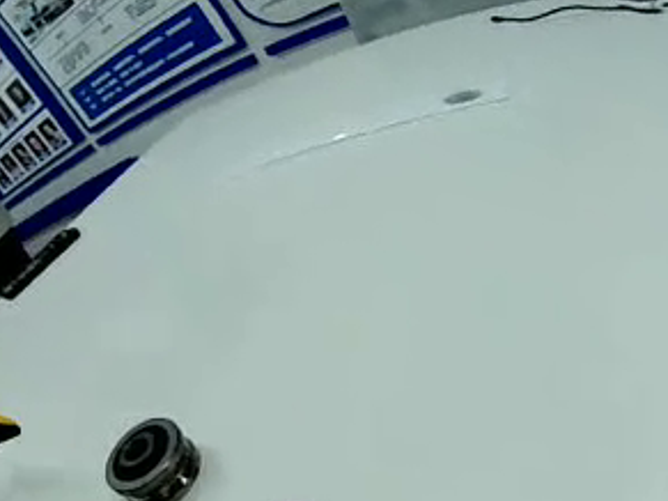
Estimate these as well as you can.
Please report the distance between the lens and the point at (359, 143).
a) 30.6 inches
b) 18.0 inches
b
The point at (487, 463) — depth?
a) 5.8 inches
b) 12.1 inches
c) 8.4 inches
a
Could you figure out which of the point at (134, 97) and the point at (448, 233) is farther away?
a) the point at (448, 233)
b) the point at (134, 97)
b
what depth is the point at (226, 1) at
a) 150.3 inches
b) 43.3 inches
c) 80.6 inches
d) 280.0 inches
c
What distance is the point at (595, 304) from the camera at?
a) 11.7 inches
b) 4.6 inches
c) 7.3 inches
d) 2.9 inches
c
Give me the direct distance from the point at (226, 1) to the point at (134, 97).
a) 61.8 inches
b) 31.4 inches
b
